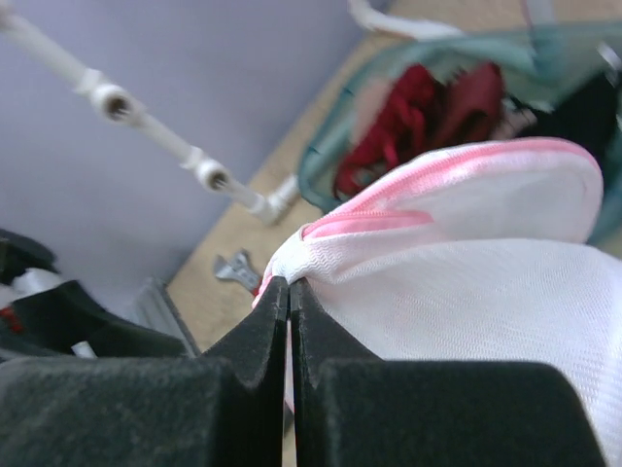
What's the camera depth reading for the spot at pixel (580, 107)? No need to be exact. 384 mm
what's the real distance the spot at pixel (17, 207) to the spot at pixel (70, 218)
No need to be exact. 73 mm
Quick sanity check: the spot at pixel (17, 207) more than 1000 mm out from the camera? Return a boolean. false
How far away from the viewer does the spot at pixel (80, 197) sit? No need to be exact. 655 mm
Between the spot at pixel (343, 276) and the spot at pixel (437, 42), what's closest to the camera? the spot at pixel (343, 276)
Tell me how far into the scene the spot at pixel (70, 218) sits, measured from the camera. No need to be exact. 660 mm
